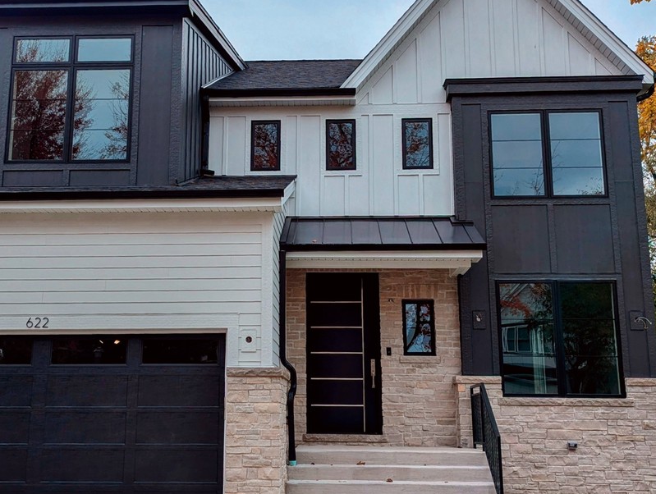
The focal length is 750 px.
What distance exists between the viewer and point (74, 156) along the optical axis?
33.2ft

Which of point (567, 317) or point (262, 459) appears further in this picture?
point (567, 317)

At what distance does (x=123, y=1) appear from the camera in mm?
10278

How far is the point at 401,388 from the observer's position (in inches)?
440

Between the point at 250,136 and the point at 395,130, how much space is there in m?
2.33

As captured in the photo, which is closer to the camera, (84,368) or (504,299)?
(84,368)

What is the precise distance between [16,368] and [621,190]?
29.2ft

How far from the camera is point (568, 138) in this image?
1166cm

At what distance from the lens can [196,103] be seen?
37.6 ft

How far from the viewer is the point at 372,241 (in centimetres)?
1061

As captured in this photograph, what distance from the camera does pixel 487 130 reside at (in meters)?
11.7

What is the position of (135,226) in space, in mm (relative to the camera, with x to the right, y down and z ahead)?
(-2399, -250, 9166)

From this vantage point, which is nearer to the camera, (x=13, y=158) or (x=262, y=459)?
(x=262, y=459)

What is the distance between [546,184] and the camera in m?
11.6

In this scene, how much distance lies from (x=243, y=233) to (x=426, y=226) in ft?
10.7

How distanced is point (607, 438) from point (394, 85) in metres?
6.15

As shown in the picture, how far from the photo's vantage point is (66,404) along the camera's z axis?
352 inches

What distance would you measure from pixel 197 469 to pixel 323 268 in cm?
366

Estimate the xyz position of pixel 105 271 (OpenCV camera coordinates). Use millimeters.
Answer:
(-2743, 297, 9081)

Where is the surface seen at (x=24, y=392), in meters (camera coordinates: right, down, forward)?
(-3.70, 1.77, 8.96)

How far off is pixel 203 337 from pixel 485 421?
3748 millimetres
